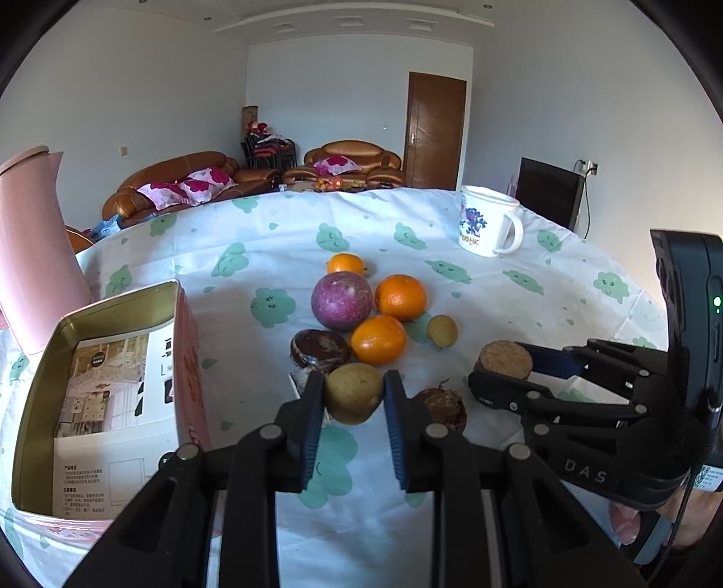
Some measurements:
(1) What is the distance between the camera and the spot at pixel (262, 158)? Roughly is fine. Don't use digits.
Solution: three hundred thirty-seven centimetres
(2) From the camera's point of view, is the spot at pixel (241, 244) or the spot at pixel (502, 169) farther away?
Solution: the spot at pixel (502, 169)
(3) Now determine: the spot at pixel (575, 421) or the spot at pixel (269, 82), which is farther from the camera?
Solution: the spot at pixel (269, 82)
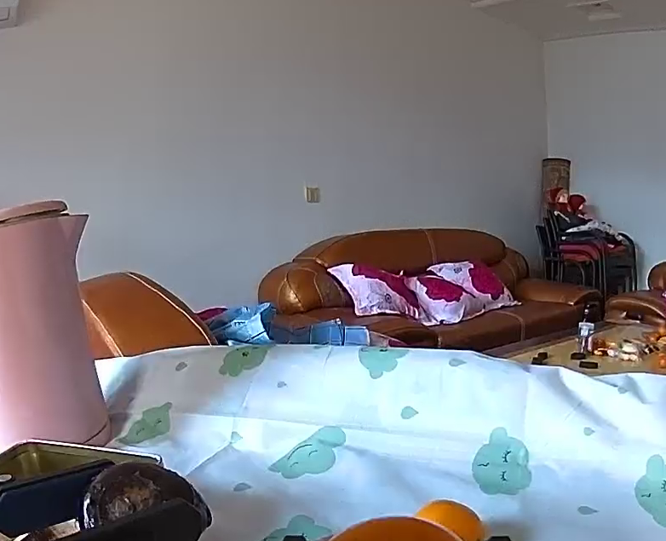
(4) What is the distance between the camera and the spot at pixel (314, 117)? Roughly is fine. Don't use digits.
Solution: three hundred twelve centimetres
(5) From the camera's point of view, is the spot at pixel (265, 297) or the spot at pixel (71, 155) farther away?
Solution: the spot at pixel (265, 297)
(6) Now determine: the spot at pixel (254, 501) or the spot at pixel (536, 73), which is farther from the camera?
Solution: the spot at pixel (536, 73)
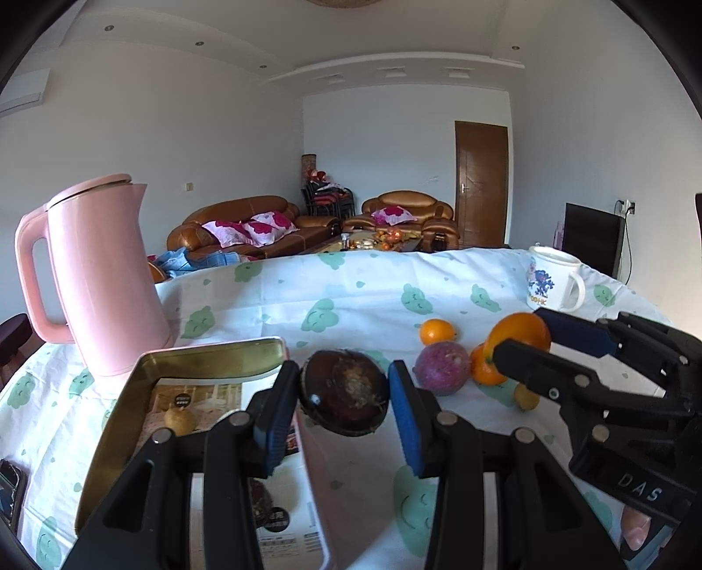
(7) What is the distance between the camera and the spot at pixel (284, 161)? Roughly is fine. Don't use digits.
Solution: three hundred seventy-eight centimetres
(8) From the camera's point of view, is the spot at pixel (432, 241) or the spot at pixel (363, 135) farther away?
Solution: the spot at pixel (363, 135)
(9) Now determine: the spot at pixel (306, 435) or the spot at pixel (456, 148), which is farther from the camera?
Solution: the spot at pixel (456, 148)
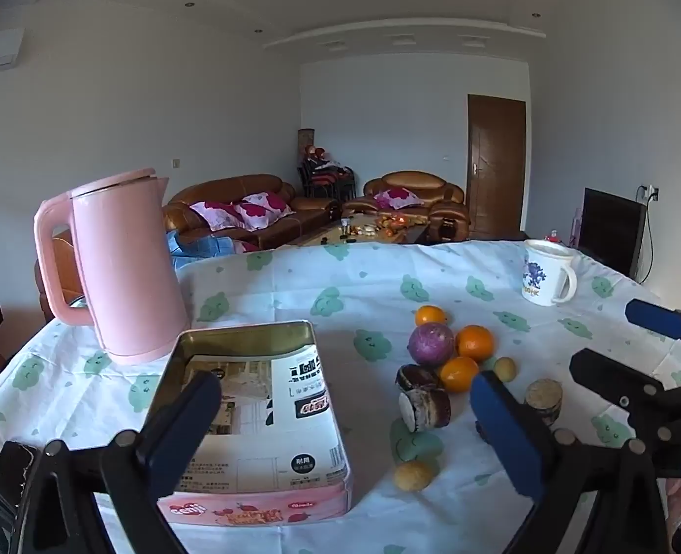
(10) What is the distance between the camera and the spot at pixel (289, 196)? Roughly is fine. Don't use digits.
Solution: three hundred seventy-six centimetres
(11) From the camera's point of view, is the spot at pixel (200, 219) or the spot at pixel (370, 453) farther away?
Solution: the spot at pixel (200, 219)
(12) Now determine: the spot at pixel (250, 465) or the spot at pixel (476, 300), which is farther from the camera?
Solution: the spot at pixel (476, 300)
